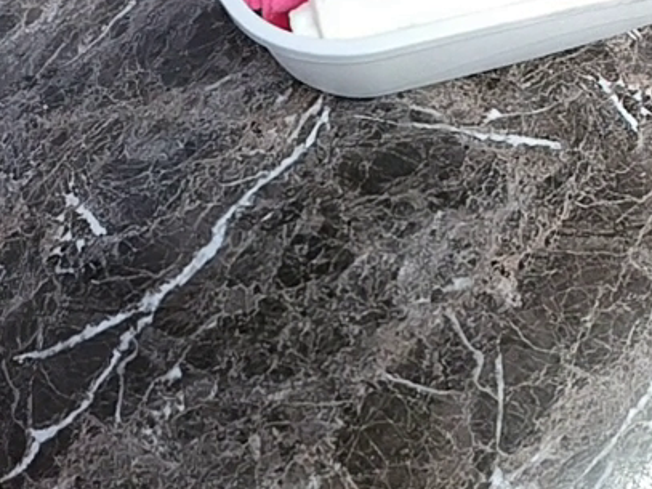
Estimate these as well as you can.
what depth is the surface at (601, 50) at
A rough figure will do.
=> 30 centimetres.
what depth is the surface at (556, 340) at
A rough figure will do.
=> 26 centimetres.
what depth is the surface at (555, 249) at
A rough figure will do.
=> 27 centimetres.
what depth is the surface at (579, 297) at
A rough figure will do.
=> 26 centimetres.
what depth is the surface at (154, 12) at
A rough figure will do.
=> 33 centimetres.
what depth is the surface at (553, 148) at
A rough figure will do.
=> 29 centimetres.
